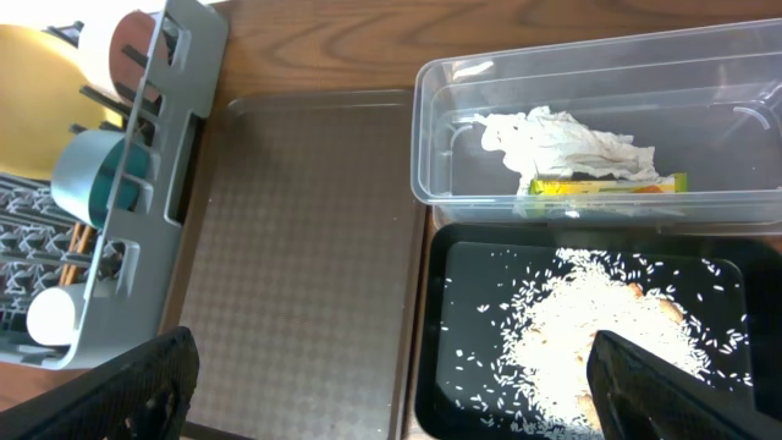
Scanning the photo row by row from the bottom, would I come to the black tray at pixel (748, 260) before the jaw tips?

no

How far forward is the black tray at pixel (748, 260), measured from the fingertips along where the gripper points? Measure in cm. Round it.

21 cm

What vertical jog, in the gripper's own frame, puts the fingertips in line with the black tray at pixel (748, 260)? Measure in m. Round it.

down: 0.10 m

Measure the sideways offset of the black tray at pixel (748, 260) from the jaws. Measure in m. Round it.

right: 0.30 m

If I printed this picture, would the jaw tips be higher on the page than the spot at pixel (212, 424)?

yes

